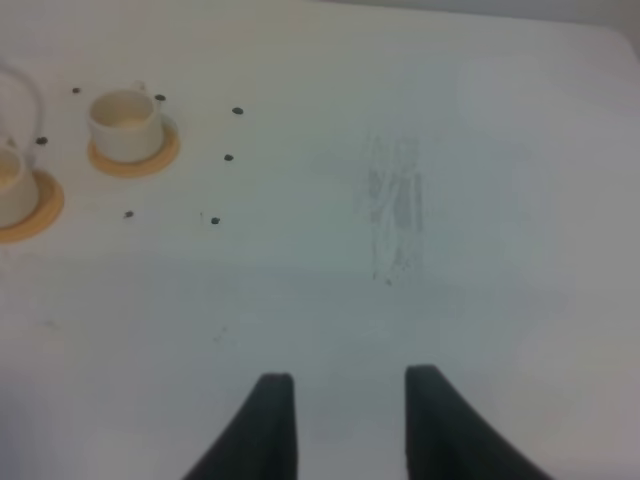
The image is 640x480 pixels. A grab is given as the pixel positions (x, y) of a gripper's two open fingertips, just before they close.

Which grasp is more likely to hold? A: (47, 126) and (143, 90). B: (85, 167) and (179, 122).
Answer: B

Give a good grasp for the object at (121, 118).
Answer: [[79, 148], [178, 129]]

